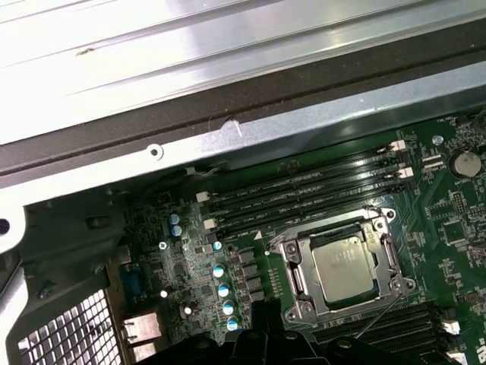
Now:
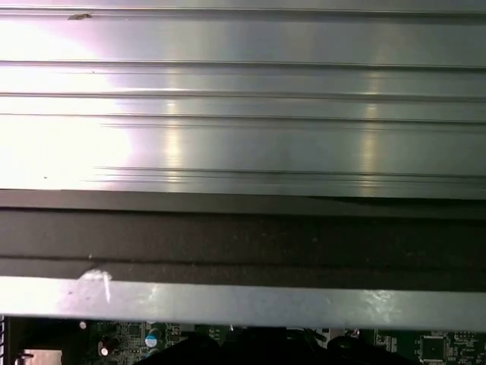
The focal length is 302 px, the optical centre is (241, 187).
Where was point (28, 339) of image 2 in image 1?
[124, 314]
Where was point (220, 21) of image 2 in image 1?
[203, 22]
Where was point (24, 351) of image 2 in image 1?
[125, 321]
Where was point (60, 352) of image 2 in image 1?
[154, 314]
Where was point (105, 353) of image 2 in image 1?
[188, 312]
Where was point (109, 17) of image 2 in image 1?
[111, 43]
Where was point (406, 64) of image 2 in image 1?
[362, 14]
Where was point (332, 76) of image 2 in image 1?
[305, 40]
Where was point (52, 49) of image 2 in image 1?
[70, 83]
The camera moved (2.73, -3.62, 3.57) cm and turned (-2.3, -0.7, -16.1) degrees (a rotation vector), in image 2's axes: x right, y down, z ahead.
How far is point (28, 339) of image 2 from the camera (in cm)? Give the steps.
Match in image 1: (124, 314)
Lens distortion: small
With the camera's turn undone = (124, 314) rotated by (2.3, 0.7, 16.1) degrees = (101, 264)
Shift in y = 264 - 339 = -75 px
Pixels from centre = 264 - 187 = 77 px
Depth = (focal length × move down - pixels from centre × move ahead) / shift = (302 × (-3.62) - 77 × 3.57) / (-75) = (-1093.24 - 274.89) / (-75) = -1368.13 / (-75) = 18.2 cm
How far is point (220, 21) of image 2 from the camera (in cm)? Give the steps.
Match in image 1: (203, 22)
Lens distortion: small
With the camera's turn undone = (203, 22) rotated by (2.3, 0.7, 16.1) degrees = (256, 2)
Shift in x = 256 - 220 = 36 px
Pixels from centre = 256 - 241 = 15 px
Depth = (focal length × move right - pixels from centre × move ahead) / shift = (302 × 2.73 - 15 × 3.57) / 36 = (824.46 - 53.55) / 36 = 770.91 / 36 = 21.4 cm
